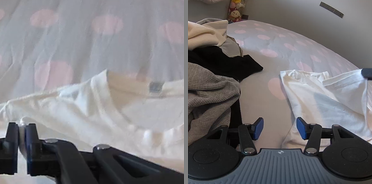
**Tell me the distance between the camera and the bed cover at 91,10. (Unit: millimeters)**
543 mm.

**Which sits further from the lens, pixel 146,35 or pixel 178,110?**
Pixel 146,35.

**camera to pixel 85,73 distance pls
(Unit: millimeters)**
421 mm.

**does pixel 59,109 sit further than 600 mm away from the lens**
No.

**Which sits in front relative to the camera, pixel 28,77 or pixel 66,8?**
Pixel 28,77.

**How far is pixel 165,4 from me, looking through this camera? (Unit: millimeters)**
556 mm.

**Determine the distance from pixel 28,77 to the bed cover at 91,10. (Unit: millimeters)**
234 mm.

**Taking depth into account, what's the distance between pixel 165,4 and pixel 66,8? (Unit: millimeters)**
251 mm.

